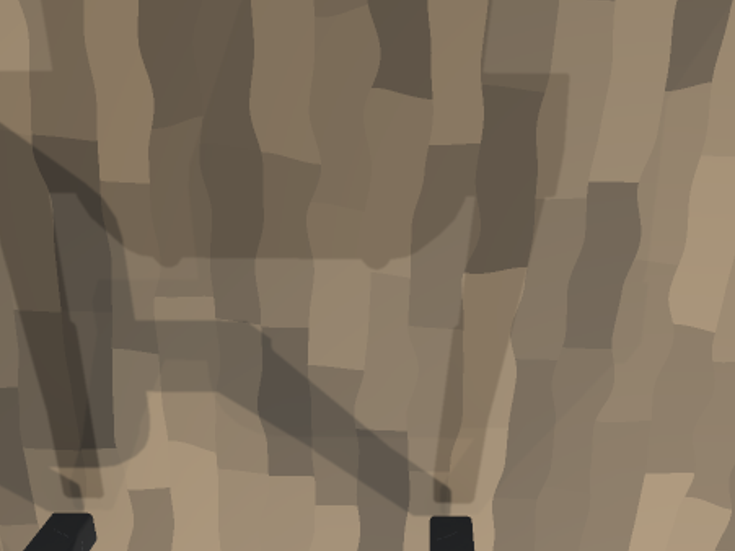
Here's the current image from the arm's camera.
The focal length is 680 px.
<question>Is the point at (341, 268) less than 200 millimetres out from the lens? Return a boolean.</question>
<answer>True</answer>
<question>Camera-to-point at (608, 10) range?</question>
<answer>106 millimetres</answer>
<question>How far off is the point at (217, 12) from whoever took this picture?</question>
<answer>112 millimetres</answer>
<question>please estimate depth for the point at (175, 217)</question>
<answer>124 millimetres</answer>
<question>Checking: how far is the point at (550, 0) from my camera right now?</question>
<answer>107 millimetres</answer>
